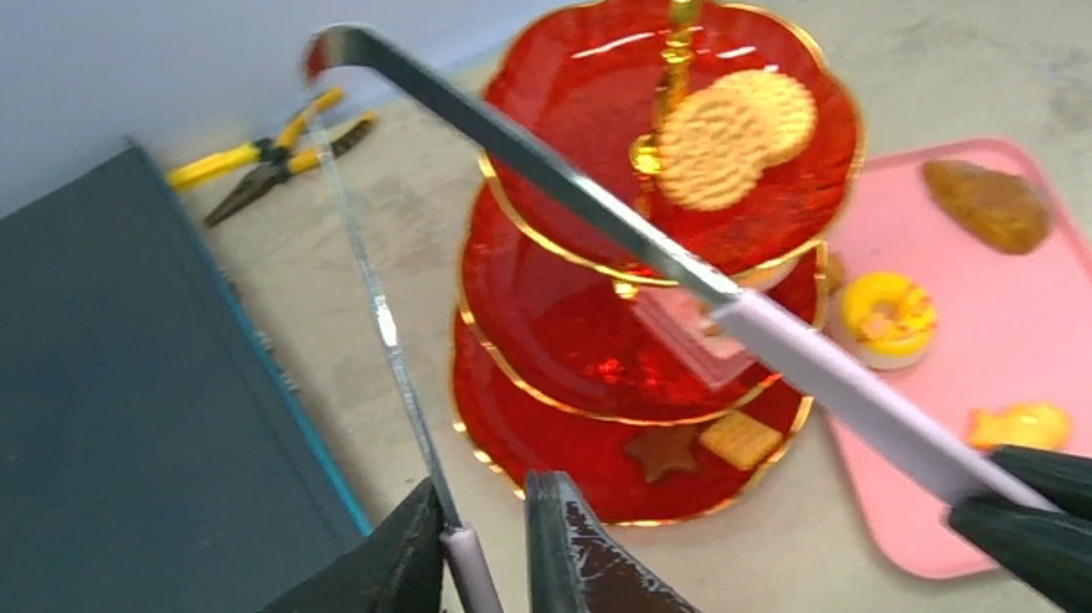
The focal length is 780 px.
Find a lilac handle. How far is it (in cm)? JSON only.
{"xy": [799, 355], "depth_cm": 14.4}
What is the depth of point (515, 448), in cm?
48.7
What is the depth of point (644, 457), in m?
0.496
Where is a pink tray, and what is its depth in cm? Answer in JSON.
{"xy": [1038, 342], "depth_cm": 52.1}
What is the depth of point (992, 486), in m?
0.144
